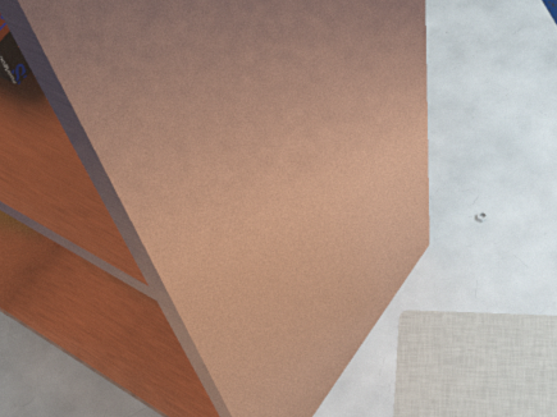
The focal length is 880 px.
Point (28, 302) or point (188, 251), which one's closer?

Point (188, 251).

i need the depth for point (264, 394)

67.3cm.

Point (338, 312) is less than 200cm from camera, true?

Yes.

Which is further into the scene, point (37, 283) or point (347, 278)?

Point (37, 283).

depth from camera for point (199, 51)

42.3cm.

